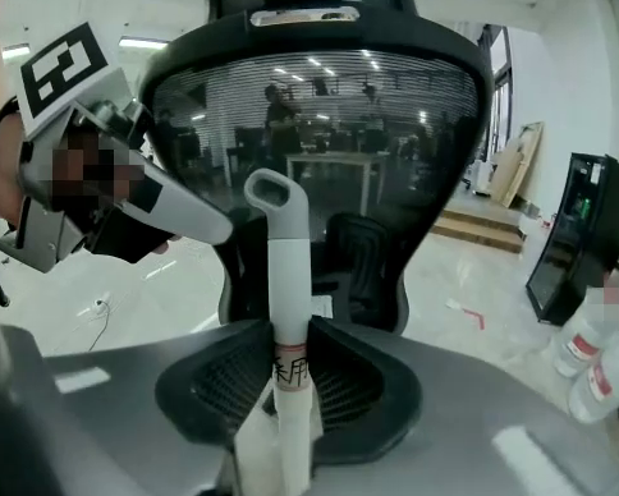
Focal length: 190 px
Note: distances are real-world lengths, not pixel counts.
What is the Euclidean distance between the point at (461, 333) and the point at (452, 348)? Somewhere around 13.8 centimeters.
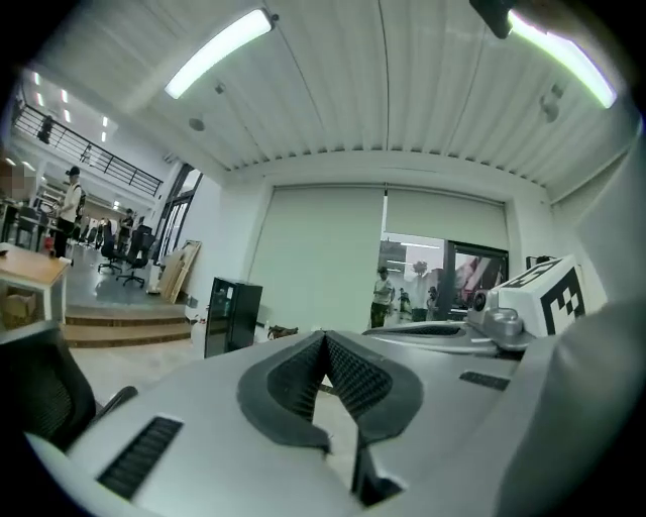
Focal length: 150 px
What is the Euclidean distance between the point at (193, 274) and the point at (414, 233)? Somewhere around 375.8 centimeters.
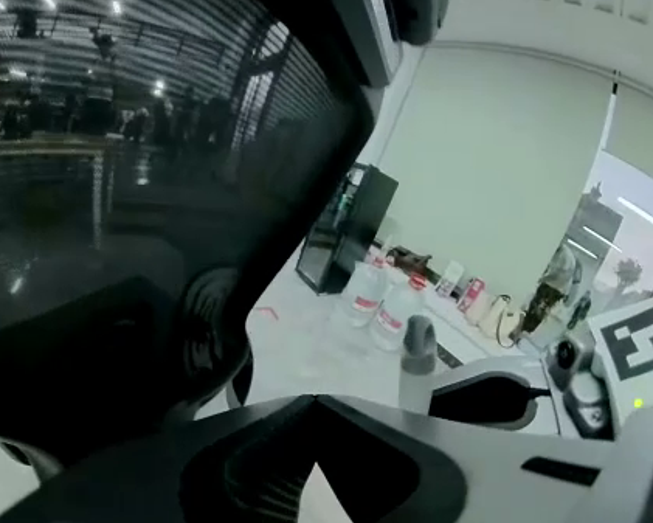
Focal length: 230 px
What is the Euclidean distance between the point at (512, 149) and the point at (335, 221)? Somewhere around 155.2 centimeters.
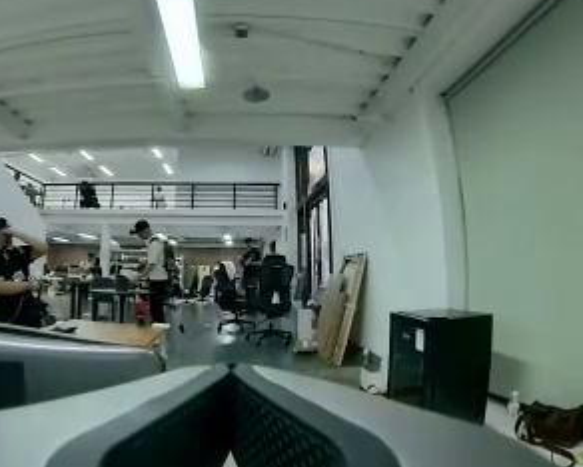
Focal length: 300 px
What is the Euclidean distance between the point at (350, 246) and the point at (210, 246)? Somewhere around 336.4 centimeters.
